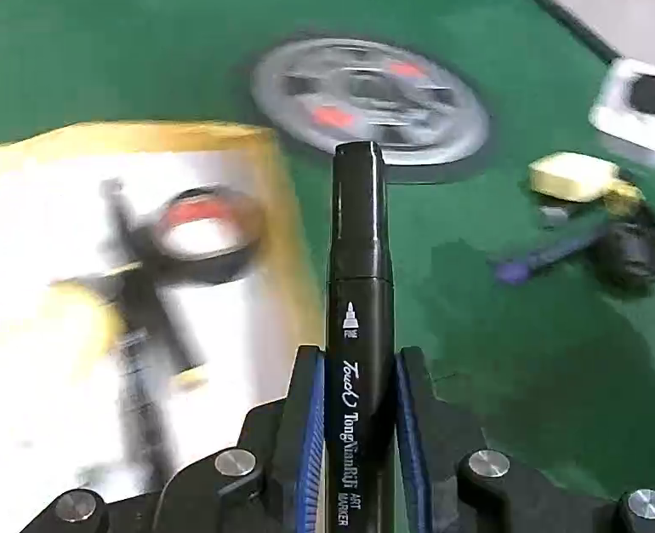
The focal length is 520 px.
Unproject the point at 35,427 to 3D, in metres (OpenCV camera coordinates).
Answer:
(-0.128, 0.072, 0.196)

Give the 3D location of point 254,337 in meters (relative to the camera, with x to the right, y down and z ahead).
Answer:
(-0.036, 0.035, 0.256)

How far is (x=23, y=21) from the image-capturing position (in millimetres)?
421

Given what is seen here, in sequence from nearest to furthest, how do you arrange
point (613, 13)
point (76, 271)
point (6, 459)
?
1. point (6, 459)
2. point (76, 271)
3. point (613, 13)

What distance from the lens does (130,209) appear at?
0.276m

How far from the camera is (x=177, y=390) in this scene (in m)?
0.228

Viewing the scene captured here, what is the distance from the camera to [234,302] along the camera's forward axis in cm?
26.6

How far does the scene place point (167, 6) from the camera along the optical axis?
478 mm

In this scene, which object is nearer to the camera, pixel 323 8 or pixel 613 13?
pixel 323 8

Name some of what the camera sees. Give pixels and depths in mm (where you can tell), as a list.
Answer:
- gold-rimmed tray [277, 182]
- black marker [358, 404]: 110 mm
- green table [577, 369]: 281 mm

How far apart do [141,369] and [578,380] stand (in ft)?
0.776

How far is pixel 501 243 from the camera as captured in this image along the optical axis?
33.7 centimetres

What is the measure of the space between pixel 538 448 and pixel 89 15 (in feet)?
1.732

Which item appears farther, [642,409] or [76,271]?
[642,409]

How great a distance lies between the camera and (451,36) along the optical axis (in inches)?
21.52

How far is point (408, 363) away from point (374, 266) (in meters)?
0.023

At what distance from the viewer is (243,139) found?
294mm

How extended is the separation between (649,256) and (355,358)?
0.971ft
